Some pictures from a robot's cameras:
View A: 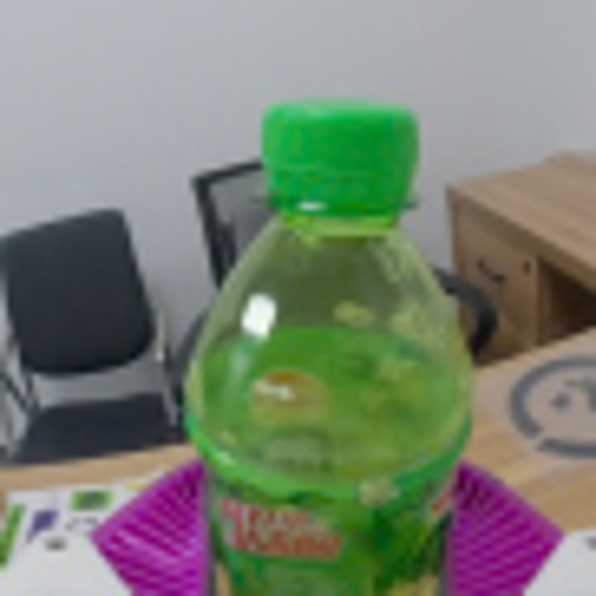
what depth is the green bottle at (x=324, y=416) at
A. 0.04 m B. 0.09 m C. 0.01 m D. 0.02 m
B
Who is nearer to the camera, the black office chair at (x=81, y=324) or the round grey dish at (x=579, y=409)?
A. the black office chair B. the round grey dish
B
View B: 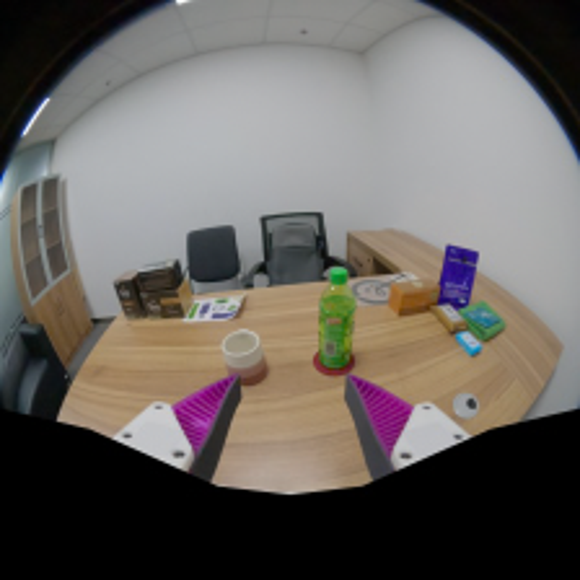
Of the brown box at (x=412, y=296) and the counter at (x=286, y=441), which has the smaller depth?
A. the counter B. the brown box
A
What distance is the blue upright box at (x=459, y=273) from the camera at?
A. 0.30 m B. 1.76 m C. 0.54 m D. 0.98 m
C
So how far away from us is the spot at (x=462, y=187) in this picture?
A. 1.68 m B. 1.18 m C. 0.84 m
C
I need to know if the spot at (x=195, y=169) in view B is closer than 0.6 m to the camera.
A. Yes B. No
B
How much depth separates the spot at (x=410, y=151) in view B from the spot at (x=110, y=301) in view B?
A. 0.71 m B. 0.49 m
A
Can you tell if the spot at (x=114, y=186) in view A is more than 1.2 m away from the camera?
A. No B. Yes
B
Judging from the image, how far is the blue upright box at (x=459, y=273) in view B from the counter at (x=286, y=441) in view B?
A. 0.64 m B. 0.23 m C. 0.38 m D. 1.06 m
A
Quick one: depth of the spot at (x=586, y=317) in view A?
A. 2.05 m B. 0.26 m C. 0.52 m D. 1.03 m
D
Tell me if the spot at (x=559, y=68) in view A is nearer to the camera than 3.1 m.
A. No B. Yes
B
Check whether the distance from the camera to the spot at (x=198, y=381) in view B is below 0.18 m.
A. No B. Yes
A
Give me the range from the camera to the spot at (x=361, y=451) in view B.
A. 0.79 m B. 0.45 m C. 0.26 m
C
